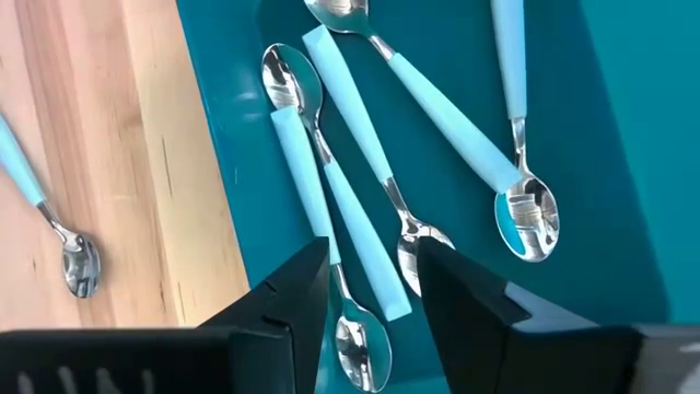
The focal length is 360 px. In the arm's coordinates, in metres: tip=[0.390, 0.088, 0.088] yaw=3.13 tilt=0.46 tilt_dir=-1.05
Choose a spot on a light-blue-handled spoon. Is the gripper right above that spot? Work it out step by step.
Light-blue-handled spoon: pixel (81, 266)
Going straight down, the gripper lands at: (406, 238)
Offset right in the picture: about -0.198 m
Offset up in the picture: about -0.021 m
Picture right, in the arm's axes = (cos(yaw), sin(yaw)) = (cos(3.13), sin(3.13)) = (-1.000, 0.012)
Picture up, in the arm's axes = (-sin(yaw), cos(yaw)) = (-0.012, -1.000)
Move = offset right * picture right + offset up * picture up = -0.198 * (-1.000, 0.012) + (-0.021) * (-0.012, -1.000) = (0.198, 0.019) m
New position = tip + move = (0.390, 0.088) + (0.198, 0.019) = (0.588, 0.107) m
Length of the move = sqrt(0.198^2 + 0.019^2) = 0.199 m
Lined up (within 0.02 m)? 0.199 >= 0.02, so no
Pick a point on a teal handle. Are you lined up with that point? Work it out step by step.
Teal handle: pixel (487, 160)
Going straight down, the gripper lands at: (406, 238)
Offset right in the picture: about 0.040 m
Offset up in the picture: about 0.039 m
Picture right, in the arm's axes = (cos(yaw), sin(yaw)) = (cos(3.13), sin(3.13)) = (-1.000, 0.012)
Picture up, in the arm's axes = (-sin(yaw), cos(yaw)) = (-0.012, -1.000)
Move = offset right * picture right + offset up * picture up = 0.040 * (-1.000, 0.012) + 0.039 * (-0.012, -1.000) = (-0.040, -0.039) m
New position = tip + move = (0.390, 0.088) + (-0.040, -0.039) = (0.350, 0.049) m
Length of the move = sqrt((-0.040)^2 + (-0.039)^2) = 0.056 m
Lined up (within 0.02 m)? 0.056 >= 0.02, so no
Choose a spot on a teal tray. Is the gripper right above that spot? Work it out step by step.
Teal tray: pixel (614, 49)
Going straight down, the gripper lands at: (406, 238)
Offset right in the picture: about 0.099 m
Offset up in the picture: about 0.092 m
Picture right, in the arm's axes = (cos(yaw), sin(yaw)) = (cos(3.13), sin(3.13)) = (-1.000, 0.012)
Picture up, in the arm's axes = (-sin(yaw), cos(yaw)) = (-0.012, -1.000)
Move = offset right * picture right + offset up * picture up = 0.099 * (-1.000, 0.012) + 0.092 * (-0.012, -1.000) = (-0.100, -0.091) m
New position = tip + move = (0.390, 0.088) + (-0.100, -0.091) = (0.290, -0.003) m
Length of the move = sqrt((-0.100)^2 + (-0.091)^2) = 0.135 m
Lined up (within 0.02 m)? 0.135 >= 0.02, so no
